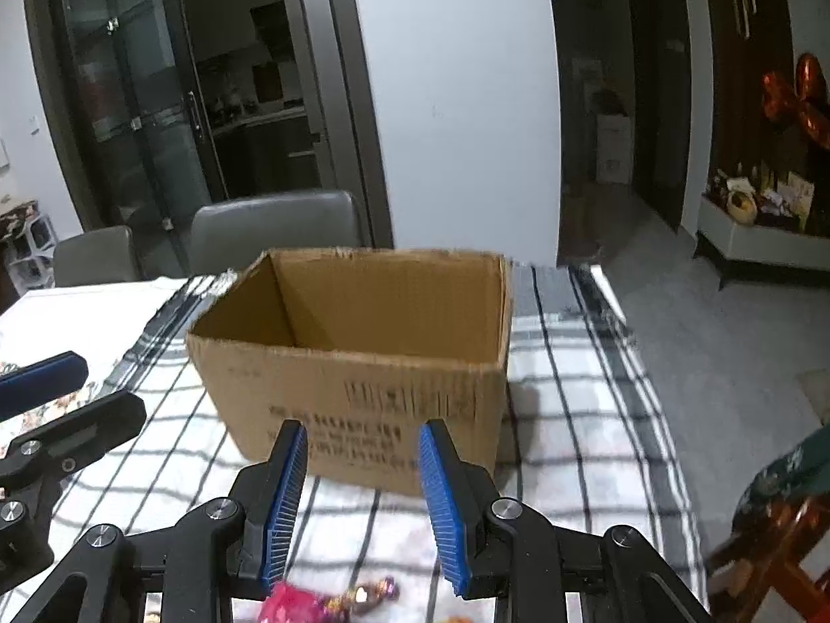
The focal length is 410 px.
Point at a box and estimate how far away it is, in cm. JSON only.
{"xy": [343, 371], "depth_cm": 24.7}
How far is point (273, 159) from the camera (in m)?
3.369
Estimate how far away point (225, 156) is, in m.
3.244
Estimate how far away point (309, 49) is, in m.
1.314
